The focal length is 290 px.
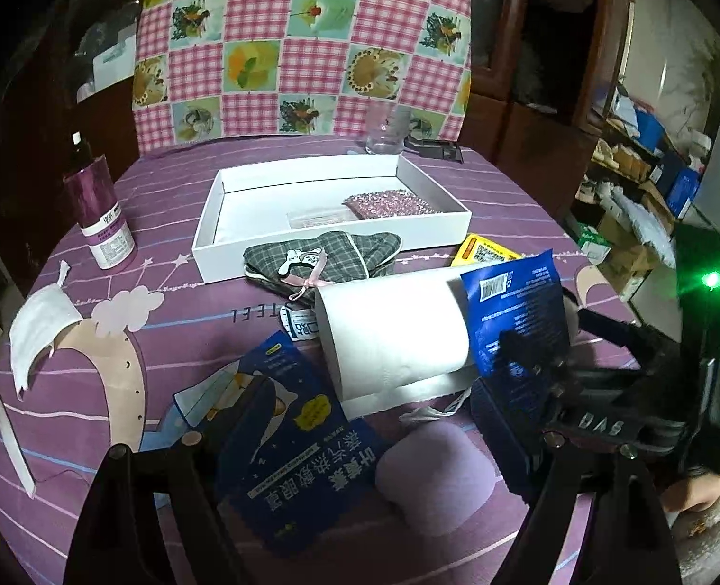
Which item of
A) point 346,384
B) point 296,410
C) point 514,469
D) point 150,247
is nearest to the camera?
point 514,469

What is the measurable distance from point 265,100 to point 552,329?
0.63 m

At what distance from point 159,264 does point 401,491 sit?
30.9cm

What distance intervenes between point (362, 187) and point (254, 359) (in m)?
0.29

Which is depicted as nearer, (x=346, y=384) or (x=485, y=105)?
(x=346, y=384)

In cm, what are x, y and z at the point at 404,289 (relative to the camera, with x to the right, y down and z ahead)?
(2.6, -0.2, 16.9)

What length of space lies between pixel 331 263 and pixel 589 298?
30.8 centimetres

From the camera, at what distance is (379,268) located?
230mm

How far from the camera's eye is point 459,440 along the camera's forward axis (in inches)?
5.53

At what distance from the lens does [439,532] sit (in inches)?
4.22

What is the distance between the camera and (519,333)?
171mm

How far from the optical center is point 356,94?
1.662 ft

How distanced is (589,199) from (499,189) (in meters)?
0.81

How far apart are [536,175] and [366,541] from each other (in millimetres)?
919

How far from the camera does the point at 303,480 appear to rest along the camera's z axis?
0.453 feet

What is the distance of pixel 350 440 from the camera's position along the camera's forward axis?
0.16 metres

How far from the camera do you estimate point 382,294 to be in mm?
166

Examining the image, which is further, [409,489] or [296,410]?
[296,410]

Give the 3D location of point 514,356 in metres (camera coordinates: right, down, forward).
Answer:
(0.092, 0.038, 0.154)

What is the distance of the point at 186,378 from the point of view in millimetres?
179

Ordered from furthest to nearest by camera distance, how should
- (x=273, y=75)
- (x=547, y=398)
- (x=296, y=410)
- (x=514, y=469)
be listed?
(x=273, y=75)
(x=296, y=410)
(x=547, y=398)
(x=514, y=469)

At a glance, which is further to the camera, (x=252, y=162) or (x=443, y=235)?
(x=252, y=162)

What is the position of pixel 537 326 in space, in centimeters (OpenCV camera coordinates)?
(12.5, 2.4, 17.6)
